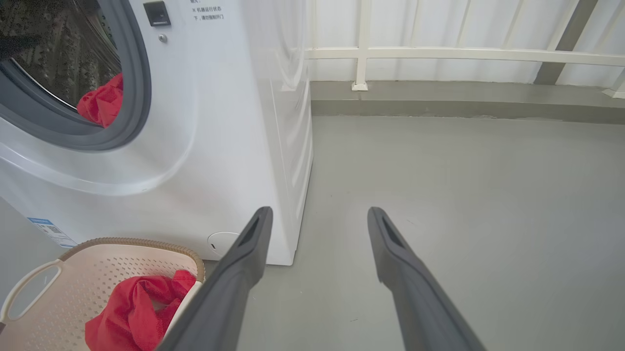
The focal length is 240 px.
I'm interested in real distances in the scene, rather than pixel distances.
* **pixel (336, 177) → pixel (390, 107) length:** 18.5 in
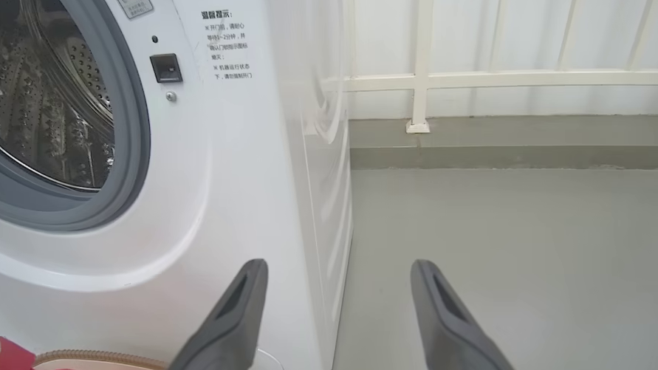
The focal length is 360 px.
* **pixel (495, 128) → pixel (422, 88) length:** 10.2 in
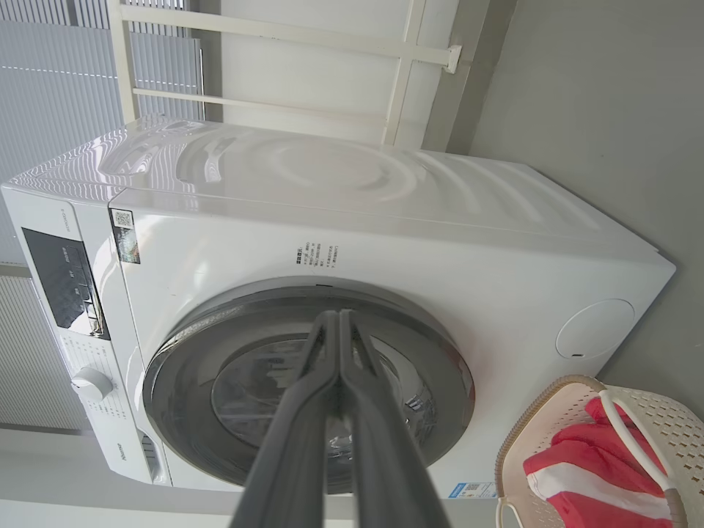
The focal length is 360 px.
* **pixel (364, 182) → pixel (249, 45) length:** 32.3 in
